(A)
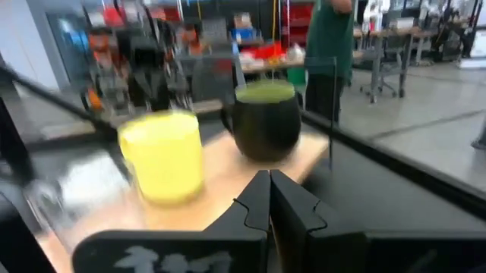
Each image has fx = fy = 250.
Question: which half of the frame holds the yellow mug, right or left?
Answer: left

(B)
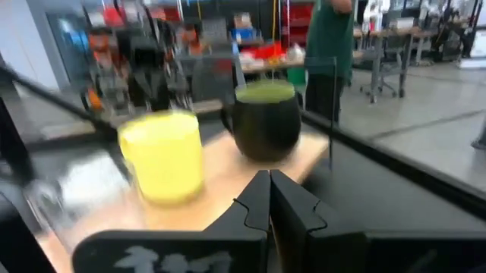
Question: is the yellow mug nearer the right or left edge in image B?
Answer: left

